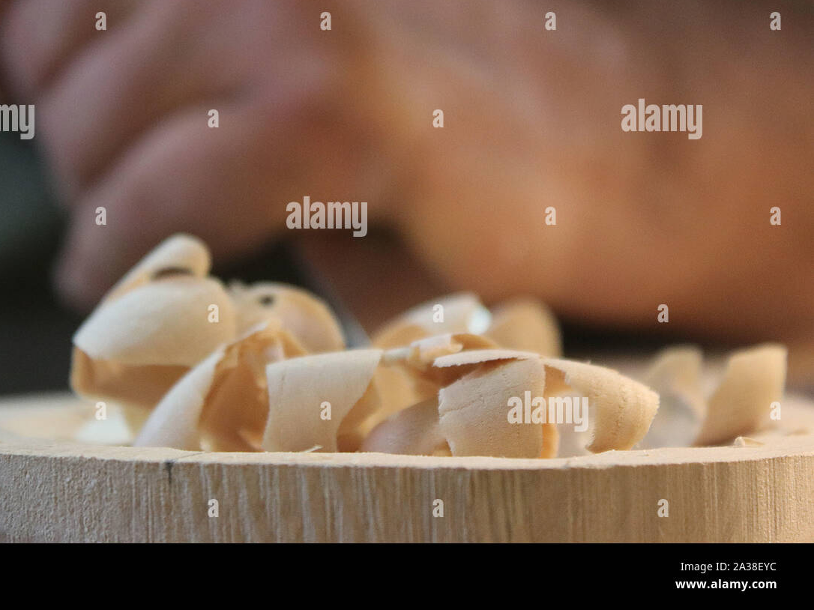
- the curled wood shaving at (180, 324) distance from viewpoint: 22.5 centimeters
